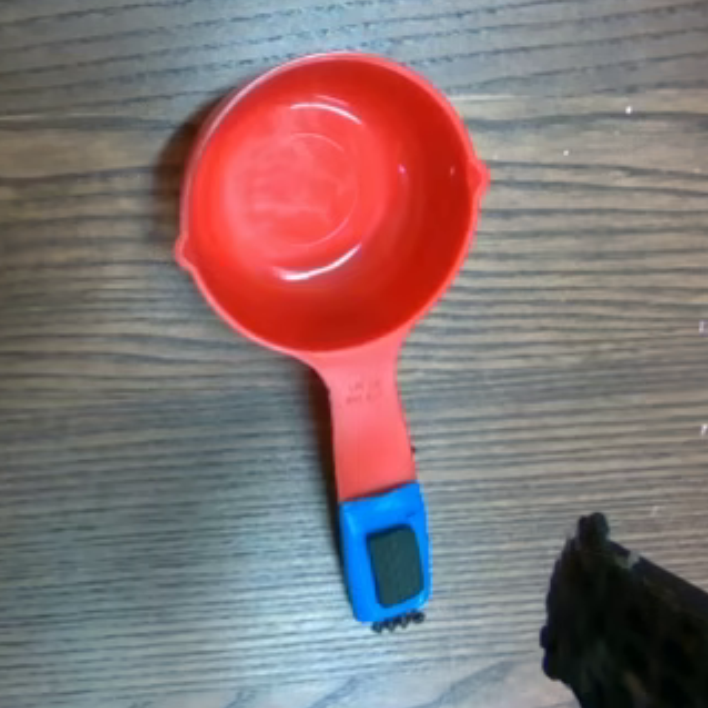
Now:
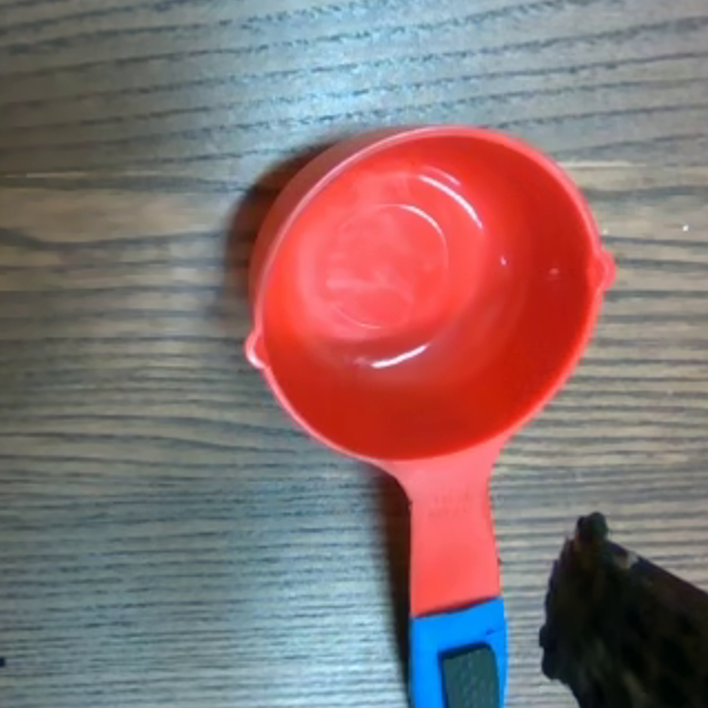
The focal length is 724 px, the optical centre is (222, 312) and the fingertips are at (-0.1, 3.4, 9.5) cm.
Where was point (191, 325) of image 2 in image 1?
[134, 250]
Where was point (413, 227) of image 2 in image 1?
[326, 154]
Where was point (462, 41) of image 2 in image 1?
out of view
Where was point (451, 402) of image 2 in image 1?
[362, 302]
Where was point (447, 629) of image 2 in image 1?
[371, 512]
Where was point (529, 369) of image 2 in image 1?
[426, 267]
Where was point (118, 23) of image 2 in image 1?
out of view
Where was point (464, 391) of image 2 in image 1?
[373, 292]
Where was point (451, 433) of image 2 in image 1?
[363, 328]
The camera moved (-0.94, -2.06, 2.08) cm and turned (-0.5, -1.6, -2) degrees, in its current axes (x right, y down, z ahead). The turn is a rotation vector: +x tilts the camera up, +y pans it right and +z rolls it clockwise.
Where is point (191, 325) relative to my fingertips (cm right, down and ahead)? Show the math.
Match in image 1: (134, 250)
Lens distortion: small
Without the rotation = (134, 250) rotated by (0.5, 1.6, 2) degrees = (157, 241)
Shift in y = 241 - 325 = -84 px
Pixels from centre = 241 - 312 = -71 px
Depth = (focal length * move down - pixels from centre * move ahead) / shift = (724 * (-2.06) - (-71) * 2.08) / (-84) = (-1491.44 - (-147.68)) / (-84) = -1343.76 / (-84) = 16.0 cm
Right of the camera = (x - centre x) * depth / focal length = (191 - 222) * 16.0 / 724 = -0.7 cm
Down from the camera = (y - centre y) * depth / focal length = (325 - 312) * 16.0 / 724 = 0.3 cm
Offset = (right, down, depth) - fingertips = (-0.7, 0.3, 16.0) - (-0.1, 3.4, 9.5) = (-0.6, -3.1, 6.5) cm
Between the fingers? no
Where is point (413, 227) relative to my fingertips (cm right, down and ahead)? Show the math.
Match in image 1: (326, 154)
Lens distortion: small
Without the rotation = (326, 154) rotated by (0.5, 1.6, 2) degrees = (353, 151)
Shift in y = 151 - 227 = -76 px
Pixels from centre = 151 - 312 = -161 px
Depth = (focal length * move down - pixels from centre * move ahead) / shift = (724 * (-2.06) - (-161) * 2.08) / (-76) = (-1491.44 - (-334.88)) / (-76) = -1156.56 / (-76) = 15.2 cm
Right of the camera = (x - centre x) * depth / focal length = (413 - 222) * 15.2 / 724 = 4.0 cm
Down from the camera = (y - centre y) * depth / focal length = (227 - 312) * 15.2 / 724 = -1.8 cm
Offset = (right, down, depth) - fingertips = (4.0, -1.8, 15.2) - (-0.1, 3.4, 9.5) = (4.1, -5.2, 5.7) cm
Between the fingers? no
